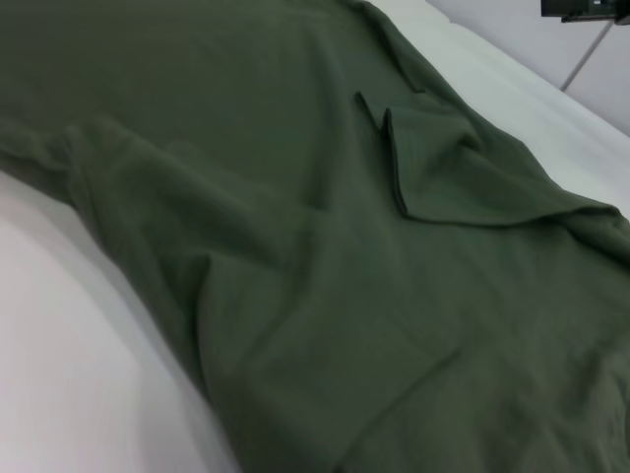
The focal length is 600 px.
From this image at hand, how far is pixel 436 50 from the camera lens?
72.9 centimetres

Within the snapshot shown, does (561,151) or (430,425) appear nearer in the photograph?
(430,425)

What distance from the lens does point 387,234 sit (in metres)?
0.353

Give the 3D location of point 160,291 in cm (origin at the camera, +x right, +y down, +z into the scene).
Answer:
(-5.8, 2.0, 23.6)

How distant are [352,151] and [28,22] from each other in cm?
21.8

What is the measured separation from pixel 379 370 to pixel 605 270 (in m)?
0.254

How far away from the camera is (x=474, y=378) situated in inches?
11.31

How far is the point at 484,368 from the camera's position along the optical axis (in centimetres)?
29.7

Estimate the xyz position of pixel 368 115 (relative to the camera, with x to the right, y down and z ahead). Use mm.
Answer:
(48, -100, 478)

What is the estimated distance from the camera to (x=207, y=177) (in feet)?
0.982

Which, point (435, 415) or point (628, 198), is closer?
point (435, 415)

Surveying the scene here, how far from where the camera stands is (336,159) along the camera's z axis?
393 mm

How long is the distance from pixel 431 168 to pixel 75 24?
0.854 ft

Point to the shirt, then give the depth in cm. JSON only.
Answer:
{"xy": [295, 295], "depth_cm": 27.1}

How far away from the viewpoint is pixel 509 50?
0.871 metres

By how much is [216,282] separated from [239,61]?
25.8cm

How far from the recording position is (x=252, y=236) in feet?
0.902
